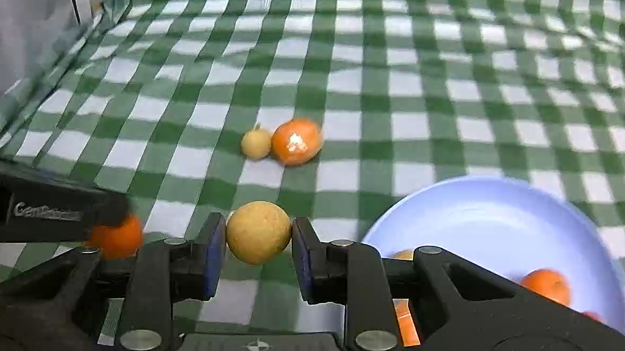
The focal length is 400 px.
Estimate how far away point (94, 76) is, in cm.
41.8
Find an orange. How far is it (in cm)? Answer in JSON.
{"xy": [546, 282], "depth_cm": 18.2}
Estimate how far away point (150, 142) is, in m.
0.348
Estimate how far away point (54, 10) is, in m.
0.457
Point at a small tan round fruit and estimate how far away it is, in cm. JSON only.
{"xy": [258, 226], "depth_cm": 13.5}
